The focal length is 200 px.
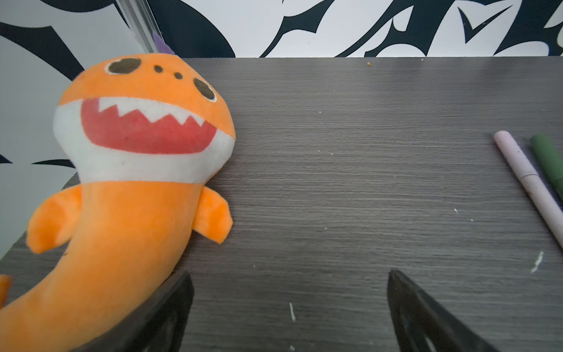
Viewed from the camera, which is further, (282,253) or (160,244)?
(282,253)

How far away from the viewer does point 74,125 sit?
0.134 metres

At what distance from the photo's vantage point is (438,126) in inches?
9.50

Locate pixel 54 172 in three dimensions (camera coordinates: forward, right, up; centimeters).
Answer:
(26.8, -29.2, 0.4)

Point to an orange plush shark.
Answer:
(132, 183)

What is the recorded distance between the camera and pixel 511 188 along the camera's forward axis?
18.5cm

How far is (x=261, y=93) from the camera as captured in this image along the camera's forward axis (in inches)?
12.13

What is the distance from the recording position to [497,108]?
0.836 ft

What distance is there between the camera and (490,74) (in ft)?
1.009

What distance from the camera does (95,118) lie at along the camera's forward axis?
0.131 m

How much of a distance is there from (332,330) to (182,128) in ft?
0.542

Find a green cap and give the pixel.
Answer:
(549, 158)

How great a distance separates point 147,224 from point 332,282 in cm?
13.4

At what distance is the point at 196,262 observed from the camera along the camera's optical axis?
0.540 ft

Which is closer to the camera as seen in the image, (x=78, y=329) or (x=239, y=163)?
(x=78, y=329)

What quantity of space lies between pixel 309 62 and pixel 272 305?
1.173 ft

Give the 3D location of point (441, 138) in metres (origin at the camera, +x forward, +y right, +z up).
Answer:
(0.229, 0.187, 0.041)

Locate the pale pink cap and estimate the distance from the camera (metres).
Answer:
(514, 155), 0.195 metres
